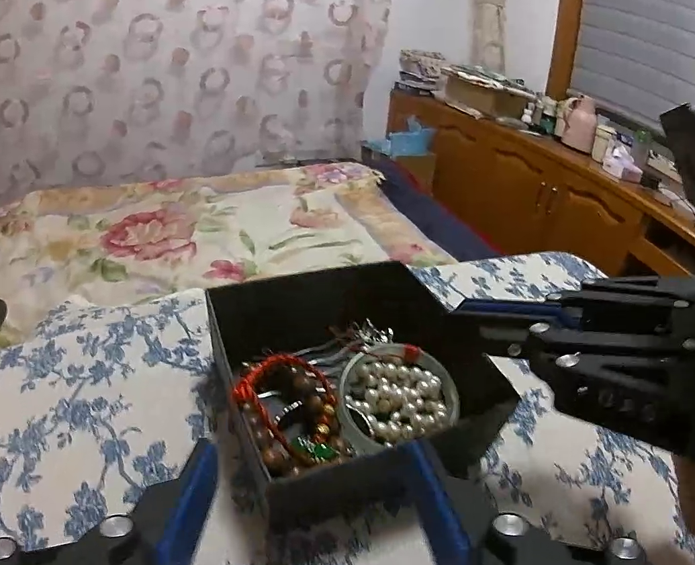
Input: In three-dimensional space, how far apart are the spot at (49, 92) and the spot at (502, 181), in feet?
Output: 6.6 ft
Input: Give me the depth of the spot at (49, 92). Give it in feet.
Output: 4.5 ft
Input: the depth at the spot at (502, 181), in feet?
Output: 5.3 ft
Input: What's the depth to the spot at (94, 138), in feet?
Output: 5.2 ft
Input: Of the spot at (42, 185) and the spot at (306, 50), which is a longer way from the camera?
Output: the spot at (306, 50)
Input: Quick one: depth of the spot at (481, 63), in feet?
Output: 6.2 ft
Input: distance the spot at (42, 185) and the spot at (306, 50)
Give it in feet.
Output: 4.7 ft
